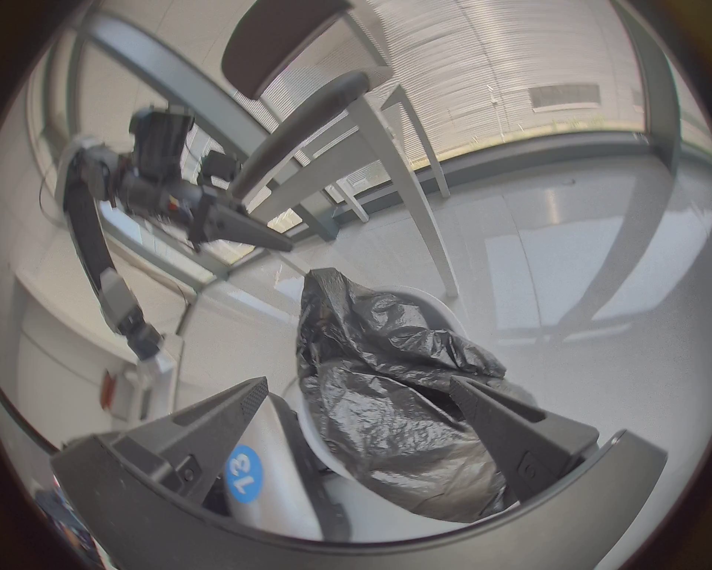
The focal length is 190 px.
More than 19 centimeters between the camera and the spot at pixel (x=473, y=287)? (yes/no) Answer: Yes
